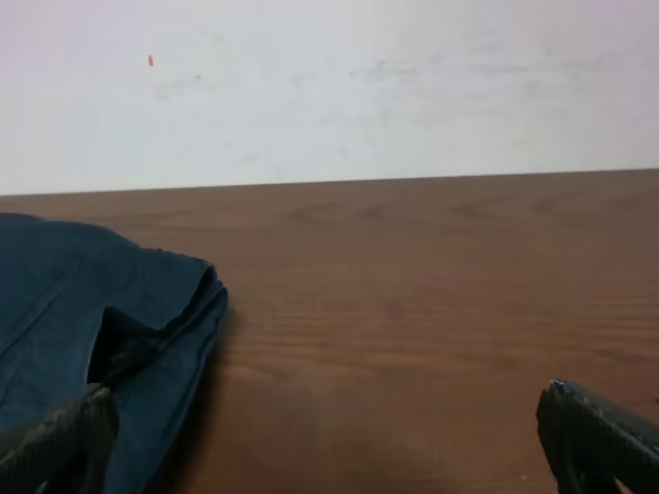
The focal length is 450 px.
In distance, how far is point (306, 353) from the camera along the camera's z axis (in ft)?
1.109

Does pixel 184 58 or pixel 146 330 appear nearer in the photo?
pixel 146 330

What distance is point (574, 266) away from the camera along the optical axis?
421 millimetres

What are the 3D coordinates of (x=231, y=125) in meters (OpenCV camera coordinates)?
(-0.124, -0.154, 0.563)

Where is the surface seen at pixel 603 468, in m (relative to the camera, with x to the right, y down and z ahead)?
(0.046, 0.037, 0.074)

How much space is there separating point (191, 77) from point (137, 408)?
0.418 meters

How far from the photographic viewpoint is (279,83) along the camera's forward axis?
0.538 m

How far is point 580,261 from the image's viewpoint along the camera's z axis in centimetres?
42.9

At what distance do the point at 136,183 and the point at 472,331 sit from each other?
1.556 ft

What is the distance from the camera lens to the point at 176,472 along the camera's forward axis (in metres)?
0.259

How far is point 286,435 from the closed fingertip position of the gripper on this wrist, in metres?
0.203

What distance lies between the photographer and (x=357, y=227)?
499 millimetres

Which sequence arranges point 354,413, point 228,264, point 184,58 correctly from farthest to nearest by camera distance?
point 184,58 > point 228,264 > point 354,413

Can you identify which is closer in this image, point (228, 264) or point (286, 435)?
point (286, 435)

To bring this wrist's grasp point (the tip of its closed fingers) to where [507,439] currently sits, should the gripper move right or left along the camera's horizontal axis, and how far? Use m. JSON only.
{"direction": "right", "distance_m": 0.110}

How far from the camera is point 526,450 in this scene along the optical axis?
0.867ft

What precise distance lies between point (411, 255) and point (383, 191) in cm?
15.4

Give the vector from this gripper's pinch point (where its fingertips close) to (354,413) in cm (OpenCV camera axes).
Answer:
(1.8, 7.5, 19.5)

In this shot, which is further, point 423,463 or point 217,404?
point 217,404

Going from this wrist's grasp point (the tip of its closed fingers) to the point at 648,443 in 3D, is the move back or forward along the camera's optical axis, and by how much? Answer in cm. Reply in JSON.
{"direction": "back", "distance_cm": 2.7}

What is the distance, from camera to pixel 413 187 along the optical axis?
0.582m

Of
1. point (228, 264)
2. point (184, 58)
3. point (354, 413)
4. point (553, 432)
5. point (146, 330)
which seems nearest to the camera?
point (553, 432)

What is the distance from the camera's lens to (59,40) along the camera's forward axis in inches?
19.90

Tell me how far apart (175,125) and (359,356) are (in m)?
0.392

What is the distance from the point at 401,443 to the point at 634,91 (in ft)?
1.788

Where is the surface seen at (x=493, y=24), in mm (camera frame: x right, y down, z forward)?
(189, -257, 512)

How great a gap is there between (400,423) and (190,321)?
14.9 centimetres
